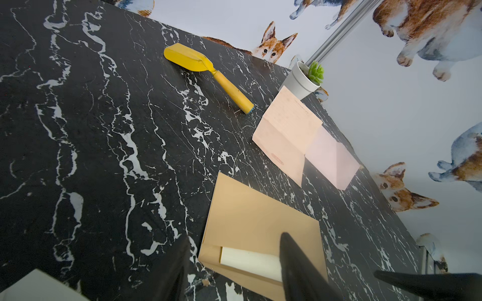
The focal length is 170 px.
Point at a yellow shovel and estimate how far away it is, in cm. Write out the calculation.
Location: (183, 55)
Opposite edges: (170, 46), (253, 104)
Span in pixels = √((253 - 170)² + (104 - 46)²) = 101 px
Actual span ≈ 19.0 cm
Depth = focal length × actual span / span in pixels = 170 × 19.0 / 101 = 32.0 cm
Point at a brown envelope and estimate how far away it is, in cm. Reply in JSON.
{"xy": [248, 218], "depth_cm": 24.1}
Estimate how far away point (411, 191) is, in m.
0.544
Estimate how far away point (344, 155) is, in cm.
50.3
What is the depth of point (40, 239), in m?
0.132
